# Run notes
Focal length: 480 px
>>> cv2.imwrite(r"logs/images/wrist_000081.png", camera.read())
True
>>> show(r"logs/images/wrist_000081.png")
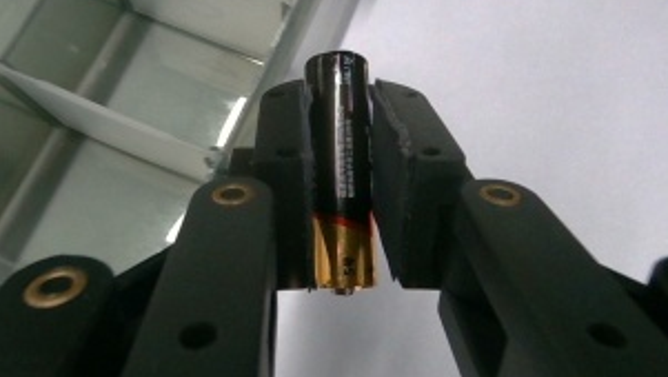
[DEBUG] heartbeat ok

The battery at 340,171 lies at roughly 3.6 inches from the camera.
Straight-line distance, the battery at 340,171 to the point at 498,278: 1.4 inches.
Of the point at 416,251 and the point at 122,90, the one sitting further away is the point at 122,90.
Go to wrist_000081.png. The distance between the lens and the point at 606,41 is 7.4 inches.
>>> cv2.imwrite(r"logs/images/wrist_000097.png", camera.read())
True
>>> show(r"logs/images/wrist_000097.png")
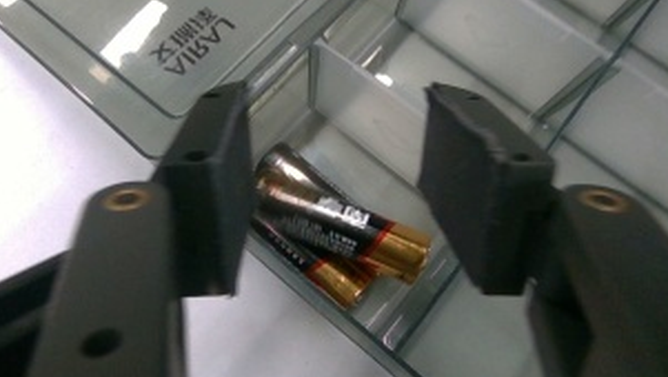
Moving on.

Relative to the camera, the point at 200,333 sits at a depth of 5.6 inches.
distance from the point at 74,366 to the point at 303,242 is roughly 3.6 inches
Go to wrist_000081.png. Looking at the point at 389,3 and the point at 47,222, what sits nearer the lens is the point at 47,222.
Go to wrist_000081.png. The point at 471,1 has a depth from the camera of 7.3 inches.
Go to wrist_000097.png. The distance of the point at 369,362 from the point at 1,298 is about 4.0 inches.
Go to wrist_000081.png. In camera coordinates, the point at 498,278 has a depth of 2.5 inches.
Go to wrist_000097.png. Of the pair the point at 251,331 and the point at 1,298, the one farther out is the point at 251,331.
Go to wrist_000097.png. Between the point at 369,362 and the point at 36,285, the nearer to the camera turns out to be the point at 36,285.
